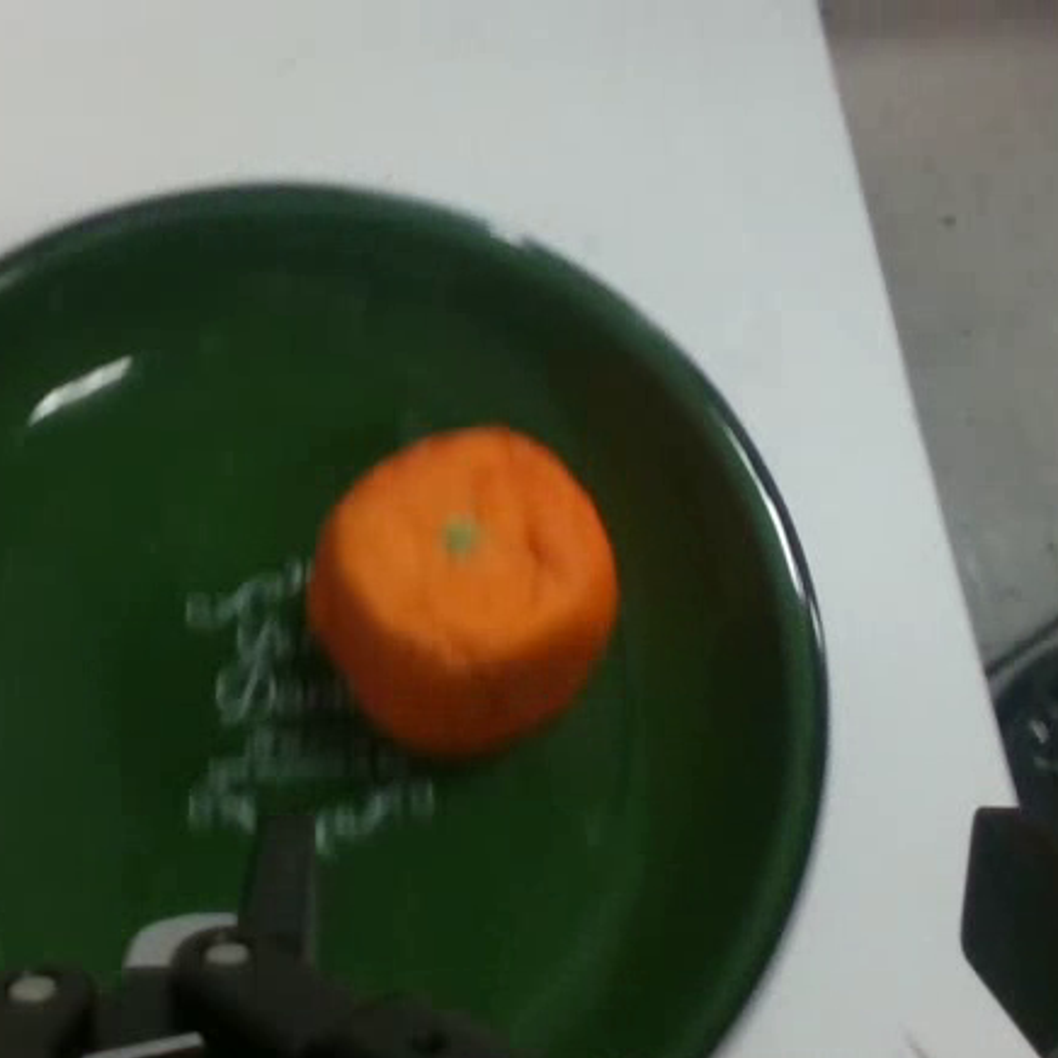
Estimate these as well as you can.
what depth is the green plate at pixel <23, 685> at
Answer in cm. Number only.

32.1

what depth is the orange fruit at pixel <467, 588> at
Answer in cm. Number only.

29.5

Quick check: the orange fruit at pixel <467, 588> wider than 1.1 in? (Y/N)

Y

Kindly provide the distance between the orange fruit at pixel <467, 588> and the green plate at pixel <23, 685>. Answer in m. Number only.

0.101

